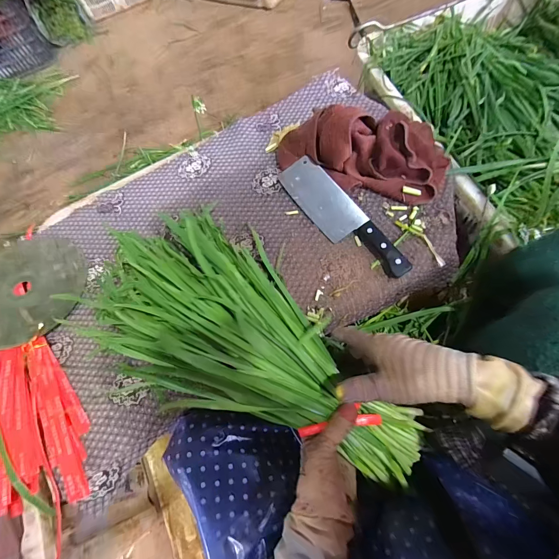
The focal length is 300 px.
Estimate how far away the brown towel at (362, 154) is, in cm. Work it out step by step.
Edges: (280, 141), (446, 176)
Real size ≈ 27.2 cm
Size in the image = √((446 - 280)² + (176 - 141)²) = 170 px
Distance from the camera = focal length × real size / size in the image = 300 × 27.2 / 170 = 48.0 cm
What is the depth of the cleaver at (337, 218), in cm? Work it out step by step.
Edges: (290, 165), (397, 278)
Real size ≈ 24.7 cm
Size in the image = √((397 - 290)² + (278 - 165)²) = 156 px
Distance from the camera = focal length × real size / size in the image = 300 × 24.7 / 156 = 47.5 cm
